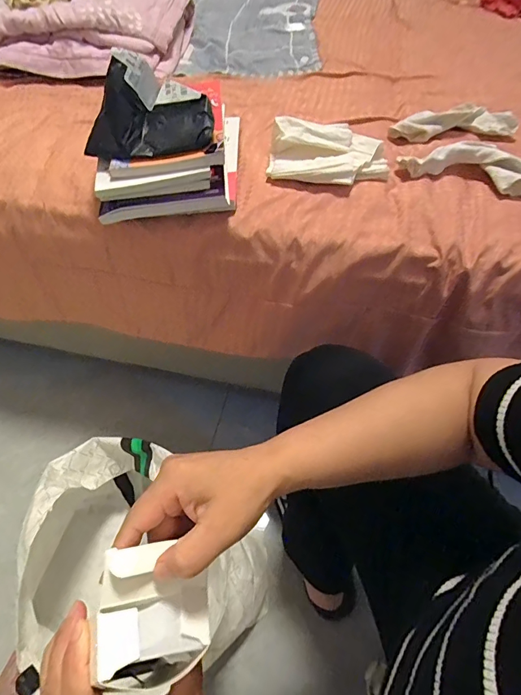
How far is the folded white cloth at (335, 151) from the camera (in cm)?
54.2
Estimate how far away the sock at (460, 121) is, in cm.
61.0
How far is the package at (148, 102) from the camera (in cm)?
48.1
